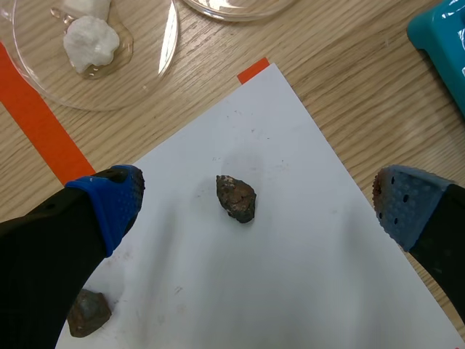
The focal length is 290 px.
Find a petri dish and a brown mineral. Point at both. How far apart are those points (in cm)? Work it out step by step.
Petri dish: at (146, 65), depth ≈ 15.7 cm
Brown mineral: at (236, 198), depth ≈ 14.4 cm
Gap in the image plane ≈ 8.8 cm
Depth gap = 15.7 - 14.4 = 1.3 cm
Total distance = sqrt(gap in the image plane^2 + depth gap^2) = sqrt(8.8^2 + 1.3^2) = 8.9 cm
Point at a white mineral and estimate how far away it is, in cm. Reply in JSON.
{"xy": [91, 38], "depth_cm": 14.2}
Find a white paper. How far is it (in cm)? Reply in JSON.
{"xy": [290, 291], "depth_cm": 16.5}
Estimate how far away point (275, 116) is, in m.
0.160
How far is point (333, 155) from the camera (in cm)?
16.1
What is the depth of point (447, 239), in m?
0.075
